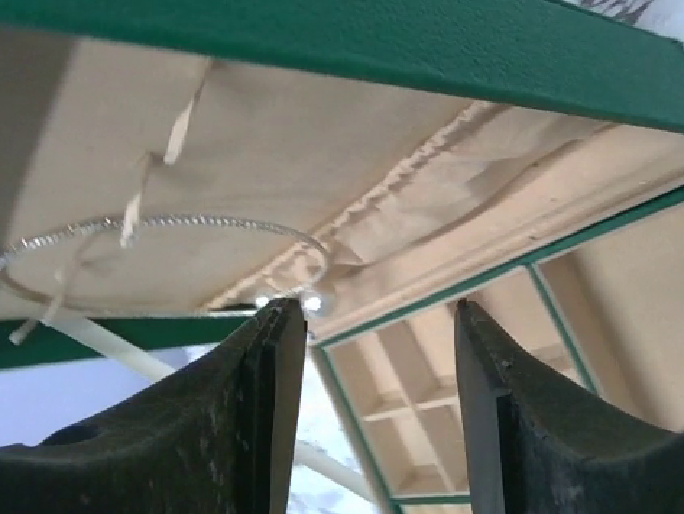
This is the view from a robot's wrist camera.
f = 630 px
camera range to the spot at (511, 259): 21.2 centimetres.
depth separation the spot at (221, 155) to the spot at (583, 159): 2.4 centimetres.
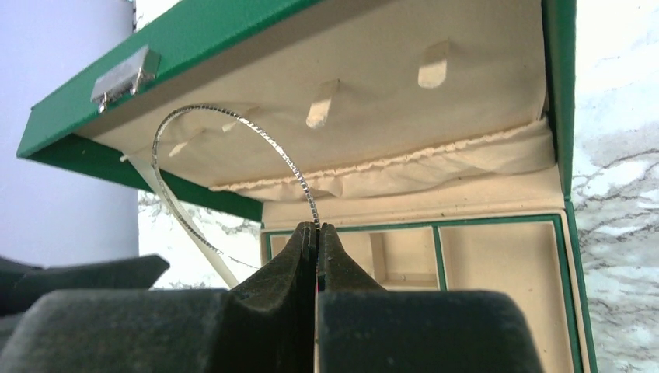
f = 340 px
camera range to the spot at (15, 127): 46.2 centimetres.
